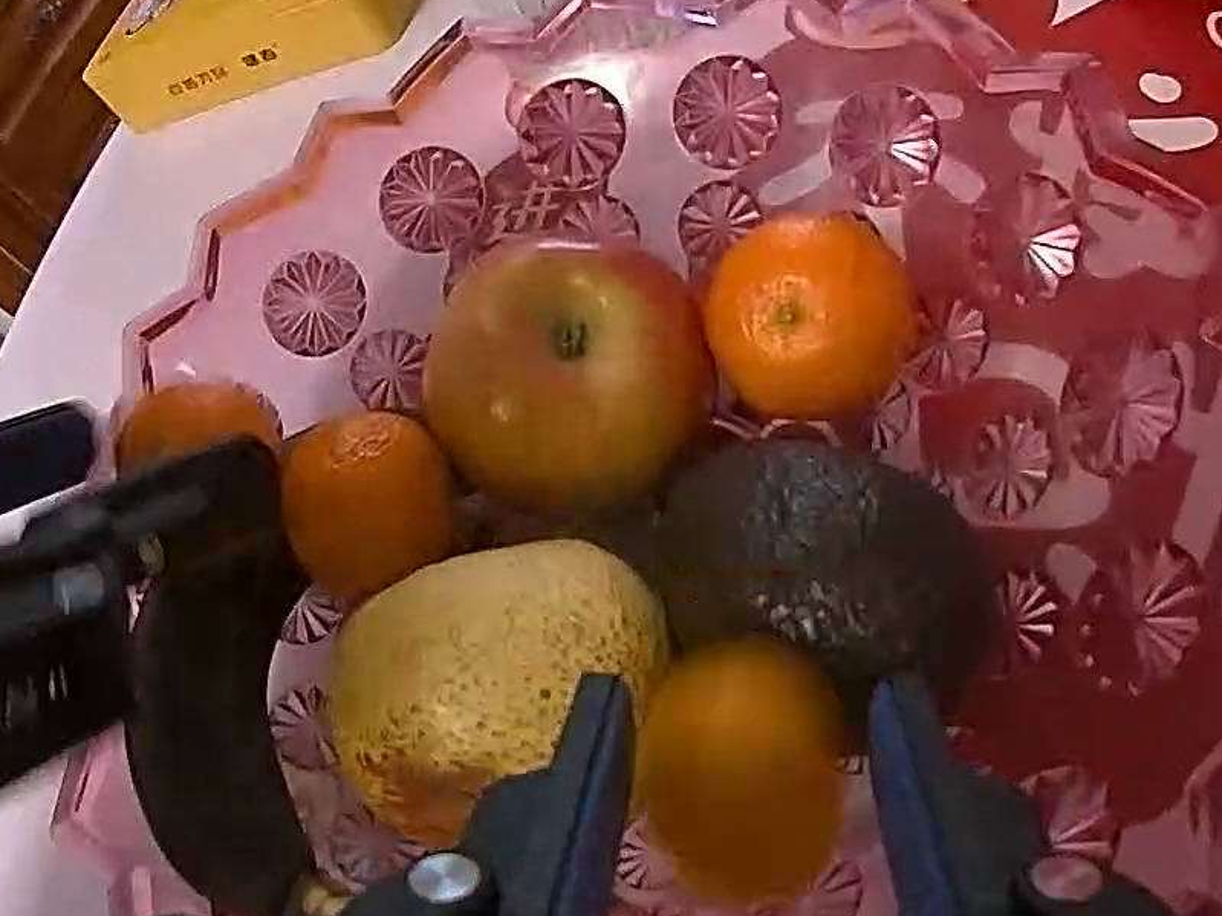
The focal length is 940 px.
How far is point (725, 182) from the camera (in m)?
0.23
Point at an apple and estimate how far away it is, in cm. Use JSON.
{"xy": [563, 366], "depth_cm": 19.0}
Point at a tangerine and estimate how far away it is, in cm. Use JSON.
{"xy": [809, 311], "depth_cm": 19.0}
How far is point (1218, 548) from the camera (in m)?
0.14
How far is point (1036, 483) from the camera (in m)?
0.18
